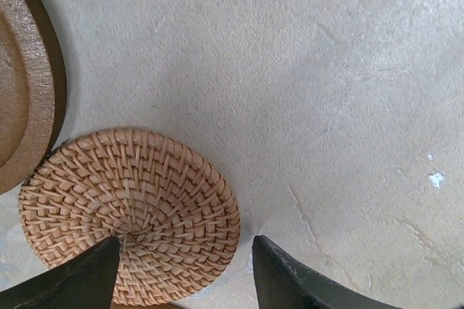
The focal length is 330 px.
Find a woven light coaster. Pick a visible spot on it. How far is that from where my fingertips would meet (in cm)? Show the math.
Where the fingertips would meet: at (185, 243), depth ≈ 14.8 cm
Woven light coaster: at (131, 185), depth ≈ 13.7 cm
Forward = object depth - fingertip depth = 13.7 - 14.8 = -1.1 cm
Right of the fingertips ≈ -2.2 cm
Down from the fingertips ≈ -2.6 cm
Total distance = sqrt(forward^2 + right^2 + down^2) = sqrt((-1.1)^2 + (-2.2)^2 + (-2.6)^2) = 3.6 cm
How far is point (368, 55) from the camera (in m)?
0.115
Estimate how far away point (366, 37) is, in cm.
11.2
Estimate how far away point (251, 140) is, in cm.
13.2
